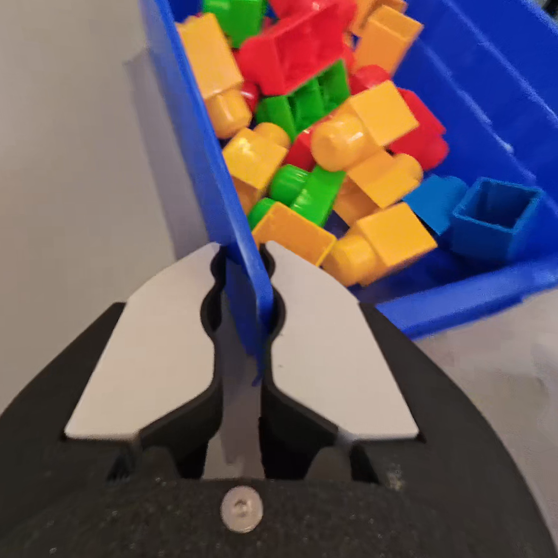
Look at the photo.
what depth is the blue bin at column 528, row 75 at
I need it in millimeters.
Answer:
212 mm
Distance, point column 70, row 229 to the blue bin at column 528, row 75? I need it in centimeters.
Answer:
28.2 cm
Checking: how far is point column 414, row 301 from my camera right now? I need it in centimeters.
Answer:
15.7 cm
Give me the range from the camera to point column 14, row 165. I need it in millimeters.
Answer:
194 mm
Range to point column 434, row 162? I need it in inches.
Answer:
9.4 in
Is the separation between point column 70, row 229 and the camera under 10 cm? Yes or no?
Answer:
no
